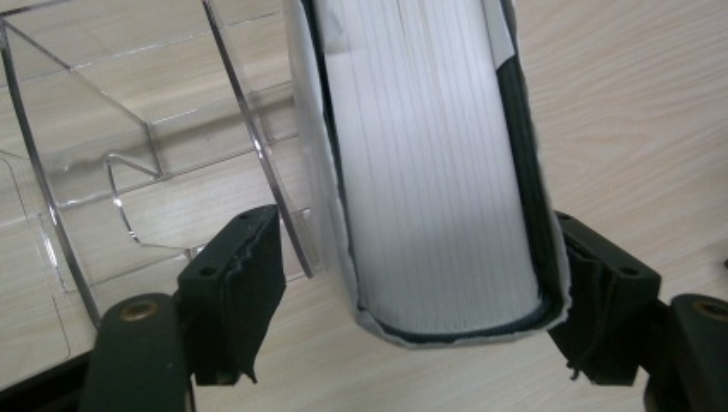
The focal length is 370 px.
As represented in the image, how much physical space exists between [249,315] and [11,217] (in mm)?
266

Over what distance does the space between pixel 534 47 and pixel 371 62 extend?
30.4 cm

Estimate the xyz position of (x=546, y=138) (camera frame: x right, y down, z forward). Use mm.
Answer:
(151, -57, 308)

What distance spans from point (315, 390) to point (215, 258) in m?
0.224

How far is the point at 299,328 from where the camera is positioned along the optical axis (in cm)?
26.7

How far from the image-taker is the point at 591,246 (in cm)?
7.6

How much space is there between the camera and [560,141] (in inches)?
12.17

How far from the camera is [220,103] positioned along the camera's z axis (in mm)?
275

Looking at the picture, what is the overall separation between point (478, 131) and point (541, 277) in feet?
0.099

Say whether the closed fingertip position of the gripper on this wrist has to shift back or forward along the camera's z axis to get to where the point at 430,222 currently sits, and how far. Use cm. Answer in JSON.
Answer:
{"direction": "back", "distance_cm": 4.4}

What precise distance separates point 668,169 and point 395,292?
0.364 m

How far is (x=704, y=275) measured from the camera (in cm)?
31.3

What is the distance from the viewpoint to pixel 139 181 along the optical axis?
0.260m

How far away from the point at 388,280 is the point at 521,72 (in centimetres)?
4.6

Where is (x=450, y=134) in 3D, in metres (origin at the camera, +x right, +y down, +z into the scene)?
(0.016, -0.014, 0.071)

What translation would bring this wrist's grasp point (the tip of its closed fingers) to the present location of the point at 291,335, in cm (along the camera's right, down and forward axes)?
(-6.2, 8.5, 15.2)

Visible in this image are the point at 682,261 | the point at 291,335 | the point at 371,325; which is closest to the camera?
the point at 371,325

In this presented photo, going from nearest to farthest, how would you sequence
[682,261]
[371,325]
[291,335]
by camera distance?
[371,325], [291,335], [682,261]

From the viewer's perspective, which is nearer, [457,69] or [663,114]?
[457,69]

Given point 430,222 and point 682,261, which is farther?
point 682,261

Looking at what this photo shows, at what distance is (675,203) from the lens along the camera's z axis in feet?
1.040

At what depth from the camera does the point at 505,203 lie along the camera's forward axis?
0.071 m

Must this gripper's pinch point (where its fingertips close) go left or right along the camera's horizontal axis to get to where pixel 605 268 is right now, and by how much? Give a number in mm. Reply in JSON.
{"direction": "right", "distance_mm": 36}

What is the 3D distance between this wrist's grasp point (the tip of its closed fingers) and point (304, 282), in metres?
0.173

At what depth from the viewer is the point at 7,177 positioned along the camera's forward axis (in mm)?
246

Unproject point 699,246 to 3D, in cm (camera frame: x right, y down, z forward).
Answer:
(28.6, 3.4, 31.6)

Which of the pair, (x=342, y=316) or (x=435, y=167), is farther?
(x=342, y=316)
